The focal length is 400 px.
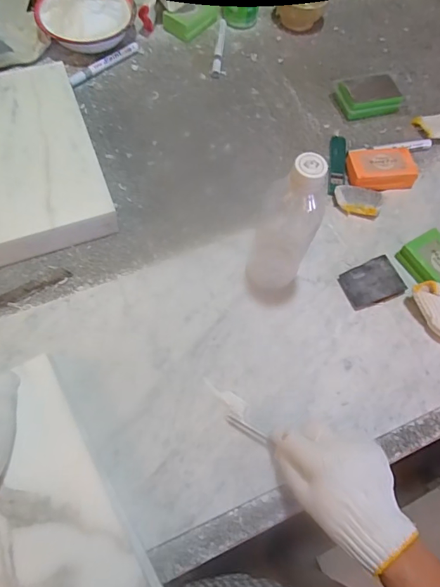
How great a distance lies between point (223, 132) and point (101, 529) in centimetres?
57.1

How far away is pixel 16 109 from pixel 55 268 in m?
0.245

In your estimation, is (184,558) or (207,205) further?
(207,205)

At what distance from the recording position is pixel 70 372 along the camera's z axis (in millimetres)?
476

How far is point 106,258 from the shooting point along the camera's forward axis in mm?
548

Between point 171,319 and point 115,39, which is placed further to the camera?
point 115,39

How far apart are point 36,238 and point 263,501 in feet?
1.362

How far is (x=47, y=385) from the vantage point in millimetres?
440

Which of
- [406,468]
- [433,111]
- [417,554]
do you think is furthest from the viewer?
[406,468]

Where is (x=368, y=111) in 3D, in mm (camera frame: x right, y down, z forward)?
(246, -300, 669)

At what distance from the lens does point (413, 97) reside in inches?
27.96

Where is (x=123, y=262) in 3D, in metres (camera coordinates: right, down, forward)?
(-0.131, -0.042, 0.548)

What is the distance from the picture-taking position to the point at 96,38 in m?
0.678

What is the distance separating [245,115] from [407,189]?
0.288 meters

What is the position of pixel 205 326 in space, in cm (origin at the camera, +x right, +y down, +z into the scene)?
(-1.8, 4.1, 50.9)

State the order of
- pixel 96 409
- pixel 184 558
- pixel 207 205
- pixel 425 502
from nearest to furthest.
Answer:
pixel 184 558 < pixel 96 409 < pixel 207 205 < pixel 425 502

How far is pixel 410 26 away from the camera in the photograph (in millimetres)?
809

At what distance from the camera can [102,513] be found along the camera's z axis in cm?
39.7

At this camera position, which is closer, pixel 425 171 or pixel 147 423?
pixel 147 423

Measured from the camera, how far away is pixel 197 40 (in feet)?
2.434

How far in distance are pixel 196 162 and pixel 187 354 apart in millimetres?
307

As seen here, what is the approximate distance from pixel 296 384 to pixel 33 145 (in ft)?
1.554

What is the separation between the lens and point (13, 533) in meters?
0.381
